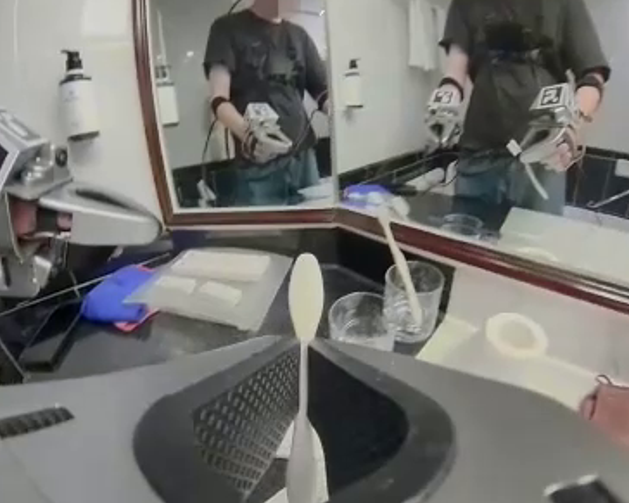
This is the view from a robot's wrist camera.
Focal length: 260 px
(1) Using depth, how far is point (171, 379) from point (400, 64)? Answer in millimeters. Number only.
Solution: 1268
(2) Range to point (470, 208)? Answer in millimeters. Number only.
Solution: 768
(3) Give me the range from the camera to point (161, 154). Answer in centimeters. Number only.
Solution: 46.9
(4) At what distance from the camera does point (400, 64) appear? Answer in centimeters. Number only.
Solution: 92.2
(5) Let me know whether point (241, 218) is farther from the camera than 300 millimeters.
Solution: yes
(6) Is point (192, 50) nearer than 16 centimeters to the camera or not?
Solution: no
